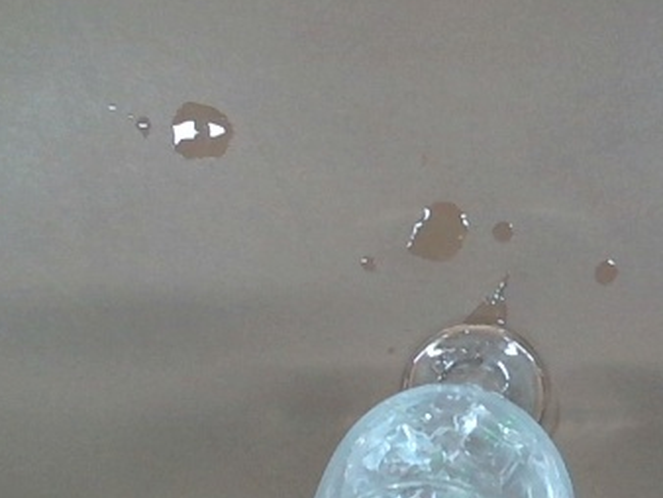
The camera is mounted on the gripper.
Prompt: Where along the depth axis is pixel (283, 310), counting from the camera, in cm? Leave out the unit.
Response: 38.3

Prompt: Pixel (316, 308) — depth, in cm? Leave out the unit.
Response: 37.9

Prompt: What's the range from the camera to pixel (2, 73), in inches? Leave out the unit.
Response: 16.2

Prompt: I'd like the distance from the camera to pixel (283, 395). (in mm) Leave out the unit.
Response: 386

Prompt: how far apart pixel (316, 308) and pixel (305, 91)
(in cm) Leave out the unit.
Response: 10.5

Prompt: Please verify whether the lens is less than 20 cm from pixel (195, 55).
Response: No

